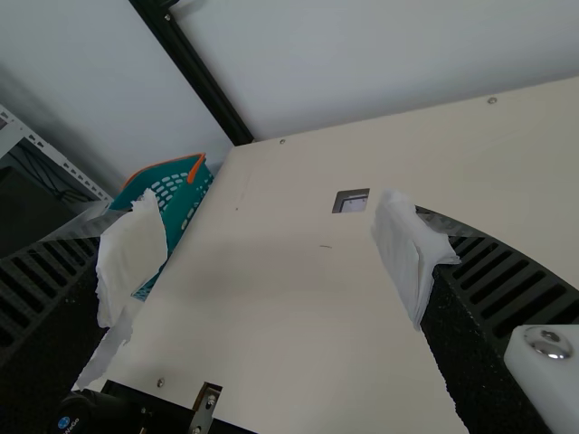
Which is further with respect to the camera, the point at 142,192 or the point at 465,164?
the point at 142,192

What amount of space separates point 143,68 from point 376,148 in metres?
0.633

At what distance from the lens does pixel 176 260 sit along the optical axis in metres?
0.752

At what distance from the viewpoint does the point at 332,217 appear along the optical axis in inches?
24.32

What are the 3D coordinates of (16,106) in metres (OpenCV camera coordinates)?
(-0.954, -0.385, 1.226)

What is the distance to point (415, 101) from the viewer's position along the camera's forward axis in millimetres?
719

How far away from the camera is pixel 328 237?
1.948 ft

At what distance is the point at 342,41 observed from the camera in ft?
2.215

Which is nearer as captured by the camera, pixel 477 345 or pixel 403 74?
pixel 477 345

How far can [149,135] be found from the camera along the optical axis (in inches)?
43.58

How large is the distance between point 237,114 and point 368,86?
0.339 metres

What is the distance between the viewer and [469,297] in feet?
0.242

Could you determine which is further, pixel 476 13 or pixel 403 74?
pixel 403 74

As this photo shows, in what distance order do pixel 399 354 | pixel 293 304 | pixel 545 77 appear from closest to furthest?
pixel 399 354, pixel 293 304, pixel 545 77

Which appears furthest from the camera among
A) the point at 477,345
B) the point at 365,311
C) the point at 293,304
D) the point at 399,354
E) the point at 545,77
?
the point at 545,77

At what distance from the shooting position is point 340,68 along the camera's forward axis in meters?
0.719

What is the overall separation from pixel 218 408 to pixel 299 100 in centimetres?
63.5

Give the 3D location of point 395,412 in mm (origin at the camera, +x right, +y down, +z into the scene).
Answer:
(117, 217, 390)

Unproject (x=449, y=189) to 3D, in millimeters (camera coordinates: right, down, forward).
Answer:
(242, -41, 538)

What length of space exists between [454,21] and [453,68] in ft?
0.275

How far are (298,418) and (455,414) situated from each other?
18.1cm

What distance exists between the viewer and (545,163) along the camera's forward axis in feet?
1.603

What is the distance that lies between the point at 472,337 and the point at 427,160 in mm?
572
